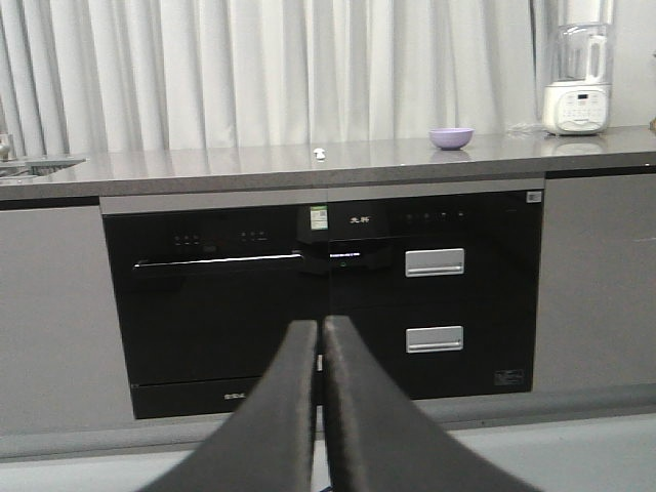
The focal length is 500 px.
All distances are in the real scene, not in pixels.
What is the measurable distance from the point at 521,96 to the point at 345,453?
6.833 feet

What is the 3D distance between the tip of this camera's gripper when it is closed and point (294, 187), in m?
1.212

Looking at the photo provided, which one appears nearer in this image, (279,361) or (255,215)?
(279,361)

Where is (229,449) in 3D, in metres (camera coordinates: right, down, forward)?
(-0.012, 0.030, 0.068)

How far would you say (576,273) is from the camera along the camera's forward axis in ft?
4.727

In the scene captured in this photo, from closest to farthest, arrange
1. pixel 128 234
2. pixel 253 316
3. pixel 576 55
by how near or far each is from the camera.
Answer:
pixel 128 234
pixel 253 316
pixel 576 55

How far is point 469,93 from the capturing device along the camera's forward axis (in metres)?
1.925

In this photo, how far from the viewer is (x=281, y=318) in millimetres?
1426

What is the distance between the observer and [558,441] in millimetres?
1486

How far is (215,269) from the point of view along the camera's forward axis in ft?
4.466

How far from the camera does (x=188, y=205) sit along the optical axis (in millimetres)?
1323

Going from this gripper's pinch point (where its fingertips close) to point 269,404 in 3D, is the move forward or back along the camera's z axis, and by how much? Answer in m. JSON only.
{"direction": "back", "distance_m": 0.040}

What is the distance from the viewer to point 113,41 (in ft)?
5.716

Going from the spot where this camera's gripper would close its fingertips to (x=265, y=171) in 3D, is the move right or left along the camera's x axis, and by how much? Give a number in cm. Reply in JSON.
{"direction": "left", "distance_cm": 13.3}

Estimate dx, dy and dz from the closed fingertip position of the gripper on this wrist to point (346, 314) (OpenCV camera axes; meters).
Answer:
(0.087, 0.228, 1.318)

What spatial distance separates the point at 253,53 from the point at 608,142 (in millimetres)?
1208

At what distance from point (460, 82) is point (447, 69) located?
74 millimetres

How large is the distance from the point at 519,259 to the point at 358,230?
1.522 feet

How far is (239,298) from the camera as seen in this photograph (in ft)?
4.595

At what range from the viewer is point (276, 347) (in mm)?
1450

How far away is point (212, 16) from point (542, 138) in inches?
47.63

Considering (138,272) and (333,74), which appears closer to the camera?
(138,272)

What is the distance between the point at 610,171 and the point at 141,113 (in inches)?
61.19

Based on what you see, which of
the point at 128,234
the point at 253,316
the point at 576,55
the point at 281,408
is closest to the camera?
the point at 281,408

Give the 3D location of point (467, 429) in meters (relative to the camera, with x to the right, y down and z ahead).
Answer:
(0.460, 0.628, 1.548)

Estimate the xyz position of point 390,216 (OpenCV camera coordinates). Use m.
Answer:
(0.199, -0.019, 1.368)

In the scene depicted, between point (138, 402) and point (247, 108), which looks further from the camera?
point (247, 108)
